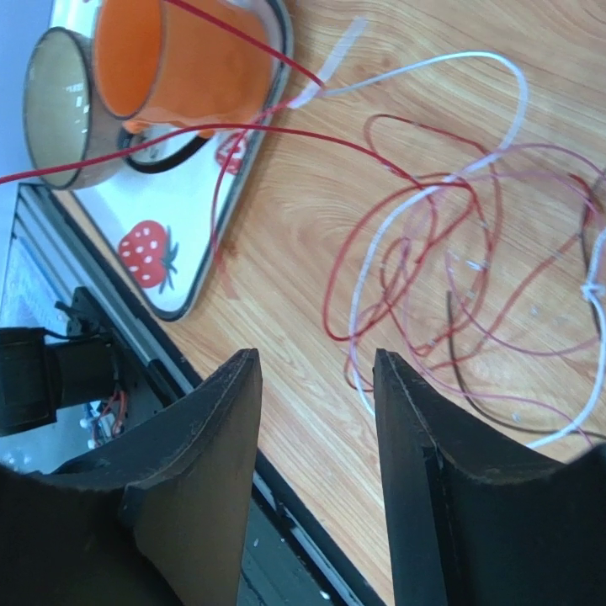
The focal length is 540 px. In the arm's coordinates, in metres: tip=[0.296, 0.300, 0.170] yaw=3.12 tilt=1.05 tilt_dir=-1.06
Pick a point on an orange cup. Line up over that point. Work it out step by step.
Orange cup: pixel (183, 77)
Spot straight below the gripper: (529, 325)
Gap right in the picture ≈ -0.171 m
Gap up in the picture ≈ 0.141 m
Picture right, in the arm's axes = (cos(yaw), sin(yaw)) = (cos(3.12), sin(3.12)) = (-1.000, 0.022)
Picture up, in the arm's axes = (-sin(yaw), cos(yaw)) = (-0.022, -1.000)
Move = gap right * picture right + gap up * picture up = -0.171 * (-1.000, 0.022) + 0.141 * (-0.022, -1.000) = (0.168, -0.145) m
New position = tip + move = (0.296, 0.300) + (0.168, -0.145) = (0.464, 0.155) m
Length of the move = sqrt(0.168^2 + (-0.145)^2) = 0.222 m
Lined up before moving (within 0.02 m)? 0.222 >= 0.02, so no
